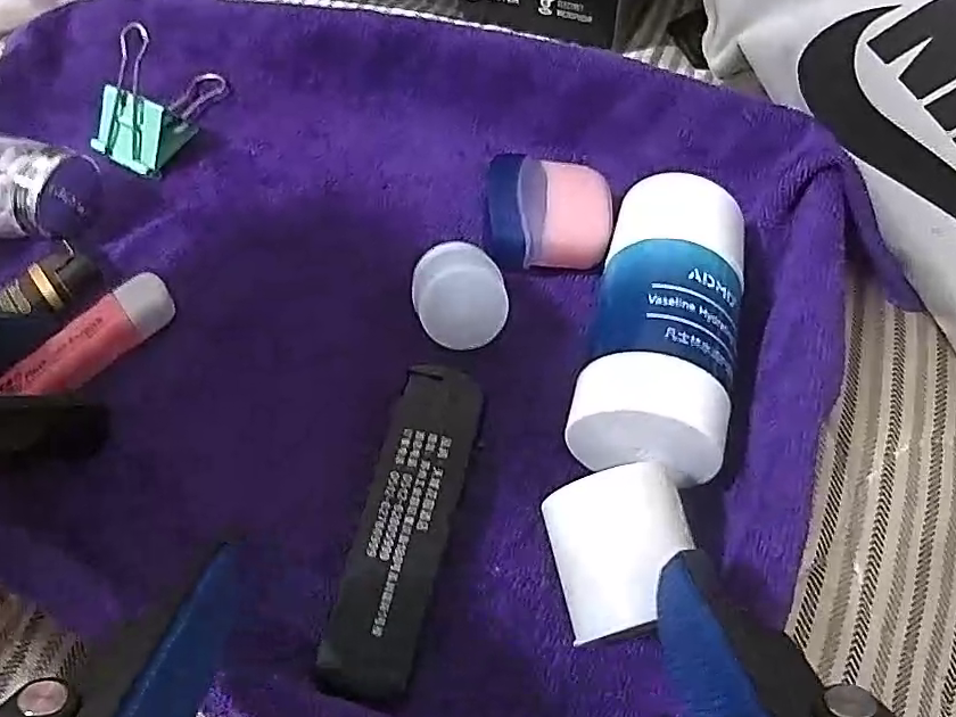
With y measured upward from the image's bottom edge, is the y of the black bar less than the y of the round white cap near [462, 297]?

yes

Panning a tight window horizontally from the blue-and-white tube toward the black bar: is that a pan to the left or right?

left

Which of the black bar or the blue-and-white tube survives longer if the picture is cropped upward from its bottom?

the blue-and-white tube

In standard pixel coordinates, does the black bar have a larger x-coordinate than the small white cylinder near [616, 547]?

no

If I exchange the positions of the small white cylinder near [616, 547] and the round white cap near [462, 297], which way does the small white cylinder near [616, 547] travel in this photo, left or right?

left

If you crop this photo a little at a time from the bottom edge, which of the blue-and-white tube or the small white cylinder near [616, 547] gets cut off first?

the small white cylinder

